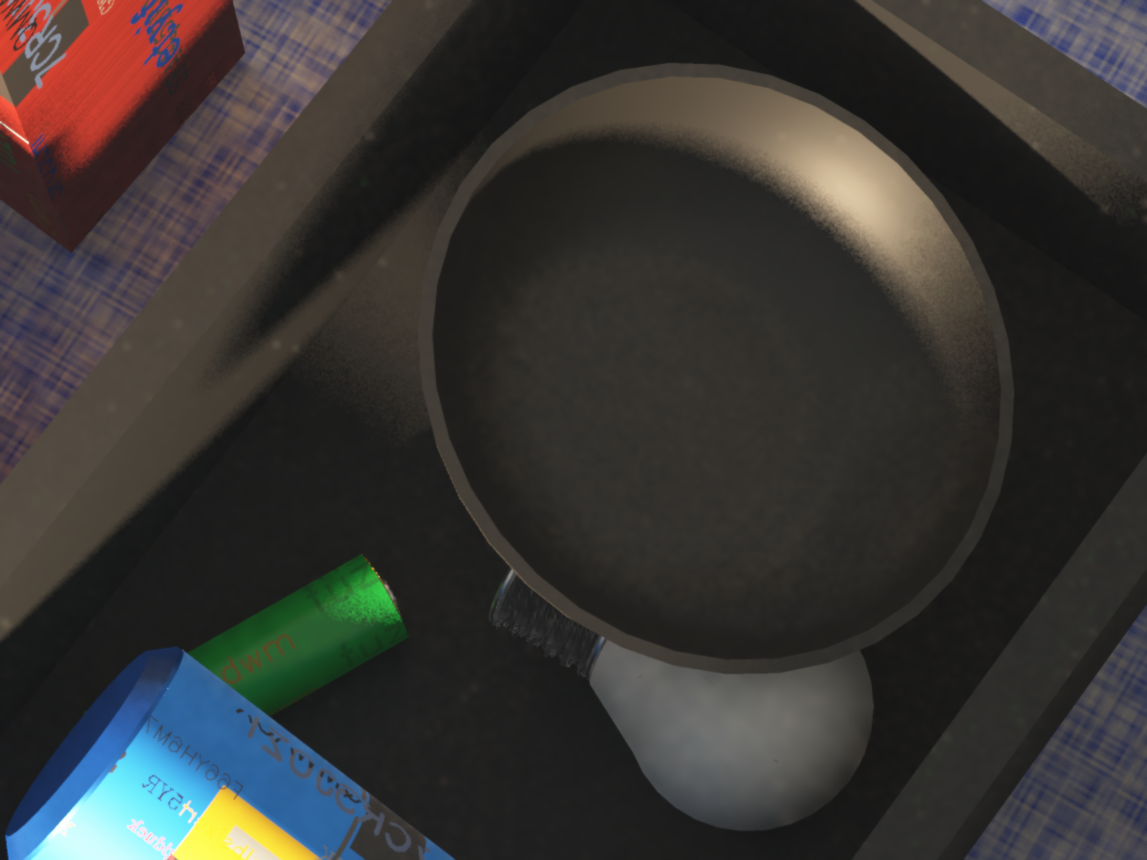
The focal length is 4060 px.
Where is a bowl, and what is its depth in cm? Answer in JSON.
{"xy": [716, 369], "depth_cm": 86.7}
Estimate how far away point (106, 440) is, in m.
0.837
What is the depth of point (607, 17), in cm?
94.2
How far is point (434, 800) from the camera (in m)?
0.886
